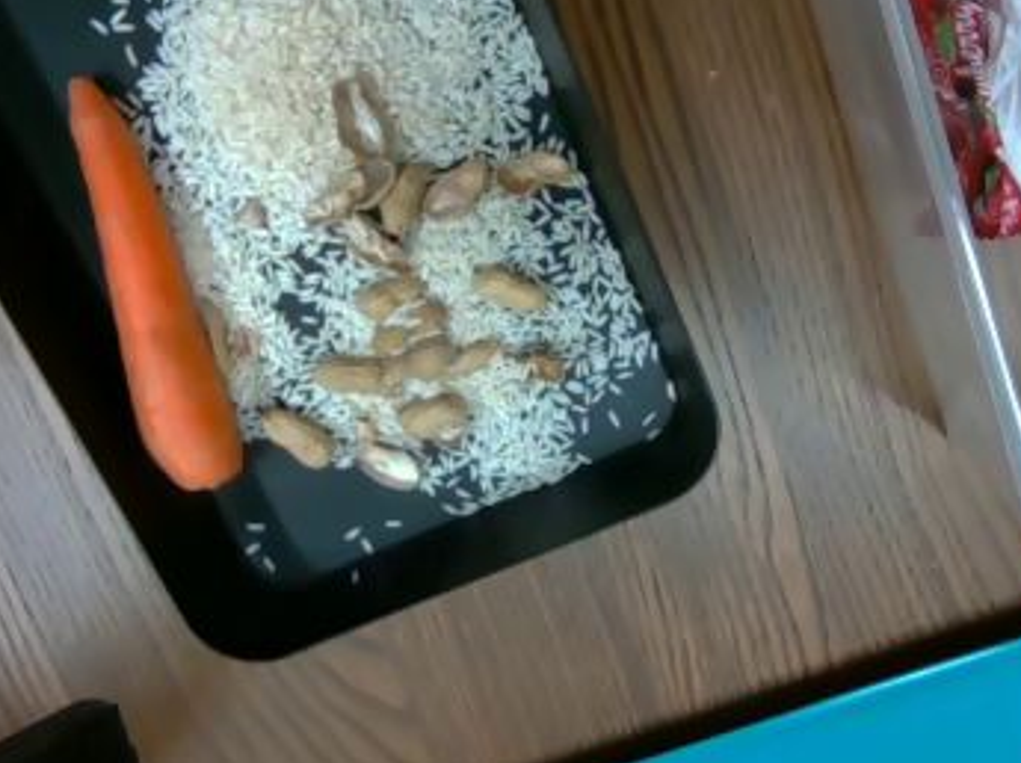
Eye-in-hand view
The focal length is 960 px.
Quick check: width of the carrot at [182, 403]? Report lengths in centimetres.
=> 2.2
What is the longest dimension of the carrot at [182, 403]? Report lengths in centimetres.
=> 13.4
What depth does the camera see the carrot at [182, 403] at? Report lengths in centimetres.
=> 30.9
